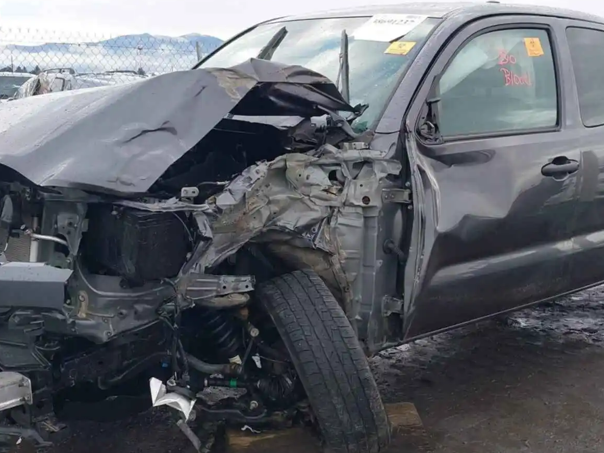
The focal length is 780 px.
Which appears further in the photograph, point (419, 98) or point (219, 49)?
point (219, 49)

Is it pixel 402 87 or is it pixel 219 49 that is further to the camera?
pixel 219 49

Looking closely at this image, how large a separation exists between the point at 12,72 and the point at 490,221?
1551cm

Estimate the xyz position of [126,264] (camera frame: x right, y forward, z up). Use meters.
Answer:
(-0.64, 2.86, -0.14)

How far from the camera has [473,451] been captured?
11.8 ft

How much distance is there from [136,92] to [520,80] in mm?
1914

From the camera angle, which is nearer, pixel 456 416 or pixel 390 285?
pixel 390 285

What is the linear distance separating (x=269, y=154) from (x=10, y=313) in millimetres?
1250

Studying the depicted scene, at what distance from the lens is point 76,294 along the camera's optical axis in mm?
2742

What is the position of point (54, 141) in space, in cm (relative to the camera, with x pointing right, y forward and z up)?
(-90, 288, 31)

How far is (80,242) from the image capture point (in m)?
2.91

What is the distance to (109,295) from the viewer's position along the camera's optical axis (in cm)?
279

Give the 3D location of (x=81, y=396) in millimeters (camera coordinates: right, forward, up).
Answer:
(-880, 3126, -678)

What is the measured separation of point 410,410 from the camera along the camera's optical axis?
3712 millimetres

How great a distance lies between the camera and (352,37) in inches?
154

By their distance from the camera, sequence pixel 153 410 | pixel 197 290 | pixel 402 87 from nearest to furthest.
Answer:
pixel 197 290
pixel 402 87
pixel 153 410

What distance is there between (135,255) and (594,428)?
2482 mm

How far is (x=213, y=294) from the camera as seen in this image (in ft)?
9.56

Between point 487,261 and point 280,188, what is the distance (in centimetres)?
113

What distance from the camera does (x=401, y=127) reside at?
3.30 metres

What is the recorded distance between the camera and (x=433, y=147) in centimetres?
338

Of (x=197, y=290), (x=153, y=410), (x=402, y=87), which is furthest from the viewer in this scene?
(x=153, y=410)

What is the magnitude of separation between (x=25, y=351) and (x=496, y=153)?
86.3 inches
